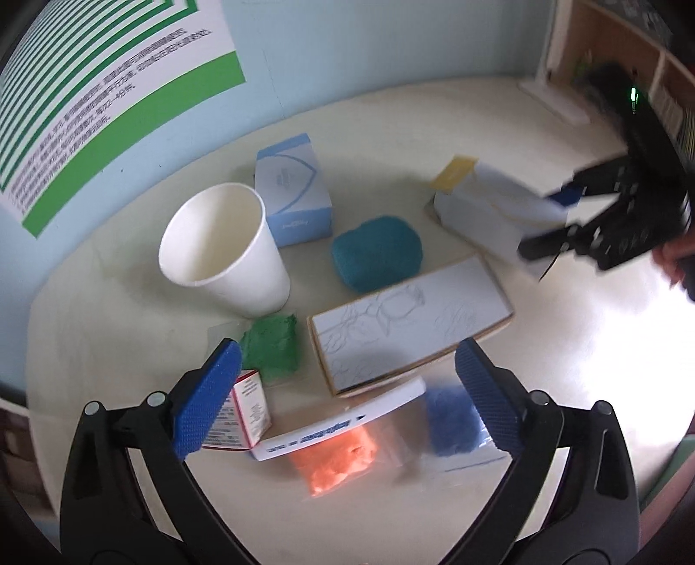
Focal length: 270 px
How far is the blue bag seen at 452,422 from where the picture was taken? 0.127 m.
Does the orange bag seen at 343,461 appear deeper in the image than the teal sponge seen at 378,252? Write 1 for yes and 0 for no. 0
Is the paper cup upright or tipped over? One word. Upright
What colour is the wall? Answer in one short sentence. The wall is light blue.
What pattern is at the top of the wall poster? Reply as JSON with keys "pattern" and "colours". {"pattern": "stripes", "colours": ["green", "white"]}
